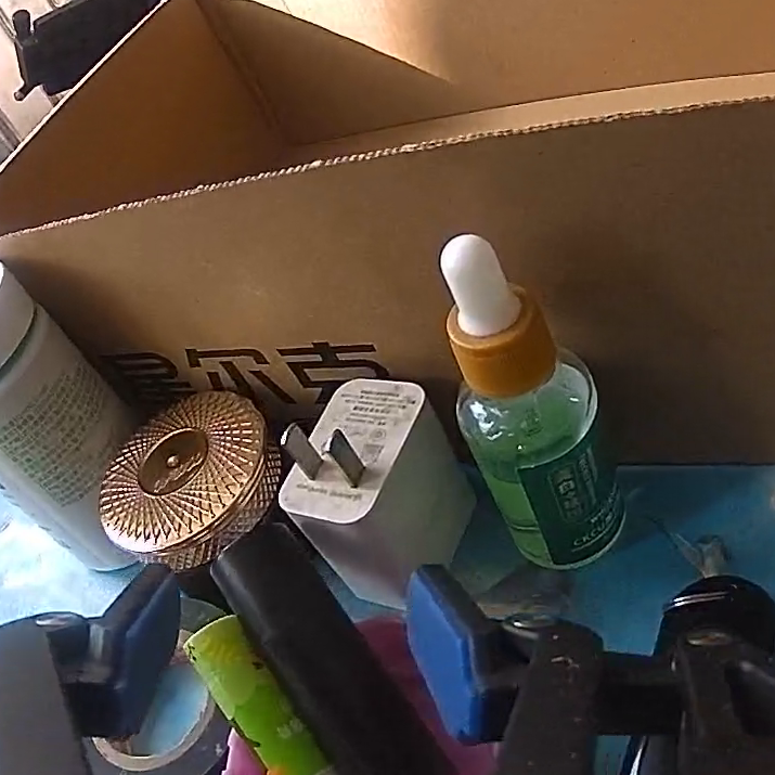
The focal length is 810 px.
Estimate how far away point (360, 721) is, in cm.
17.0
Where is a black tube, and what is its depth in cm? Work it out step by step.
Location: (334, 684)
Edges: (289, 698), (369, 646)
Size in the image = √((369 − 289)² + (698 − 646)²) = 95 px
True size ≈ 2.2 cm
Depth = focal length × true size ÷ size in the image = 810 × 2.2 ÷ 95 = 18.8 cm
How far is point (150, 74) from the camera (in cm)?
35.8
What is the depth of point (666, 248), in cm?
15.3
